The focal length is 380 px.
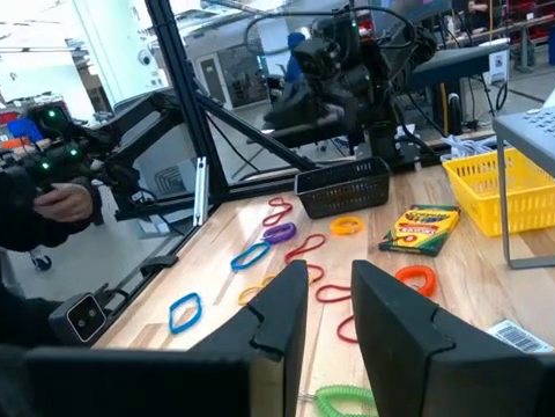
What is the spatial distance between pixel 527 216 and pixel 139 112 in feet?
2.499

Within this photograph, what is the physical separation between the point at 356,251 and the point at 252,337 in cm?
43.7

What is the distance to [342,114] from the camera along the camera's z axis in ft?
1.810

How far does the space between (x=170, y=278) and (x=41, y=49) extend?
13.511 feet

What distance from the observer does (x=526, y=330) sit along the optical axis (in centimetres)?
28.1

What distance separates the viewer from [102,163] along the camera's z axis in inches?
33.75

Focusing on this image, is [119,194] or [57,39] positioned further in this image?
[57,39]

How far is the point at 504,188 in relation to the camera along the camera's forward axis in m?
0.333

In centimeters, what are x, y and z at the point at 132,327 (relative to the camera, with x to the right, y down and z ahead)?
(-17.6, 14.4, 46.3)

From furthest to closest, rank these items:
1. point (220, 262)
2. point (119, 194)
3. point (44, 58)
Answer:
point (44, 58)
point (119, 194)
point (220, 262)

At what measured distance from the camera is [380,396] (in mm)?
80

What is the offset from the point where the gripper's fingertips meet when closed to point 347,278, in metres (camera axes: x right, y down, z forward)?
(0.066, 0.062, 0.325)

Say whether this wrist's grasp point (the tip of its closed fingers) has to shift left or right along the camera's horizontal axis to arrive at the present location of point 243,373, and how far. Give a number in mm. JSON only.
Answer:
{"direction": "left", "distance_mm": 19}

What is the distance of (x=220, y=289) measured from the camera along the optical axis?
0.491 metres

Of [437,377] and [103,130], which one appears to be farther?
[103,130]

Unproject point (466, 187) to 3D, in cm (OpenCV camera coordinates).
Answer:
(22.6, -2.6, 43.8)

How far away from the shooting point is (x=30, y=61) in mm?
3657

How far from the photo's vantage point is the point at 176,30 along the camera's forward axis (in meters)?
0.714

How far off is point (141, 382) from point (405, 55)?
74.6 cm

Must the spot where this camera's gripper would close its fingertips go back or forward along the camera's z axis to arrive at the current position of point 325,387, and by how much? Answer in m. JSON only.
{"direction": "forward", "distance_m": 0.190}

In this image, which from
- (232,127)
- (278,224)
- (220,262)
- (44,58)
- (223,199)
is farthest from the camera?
(44,58)

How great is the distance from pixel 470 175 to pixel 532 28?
5.258 m

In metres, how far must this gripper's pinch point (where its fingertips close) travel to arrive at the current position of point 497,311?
0.287

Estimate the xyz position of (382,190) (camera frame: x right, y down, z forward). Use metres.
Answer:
(0.164, -0.028, 0.583)

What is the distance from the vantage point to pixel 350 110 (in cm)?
54.6

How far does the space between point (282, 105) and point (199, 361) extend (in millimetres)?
560

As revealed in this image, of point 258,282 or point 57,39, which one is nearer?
point 258,282
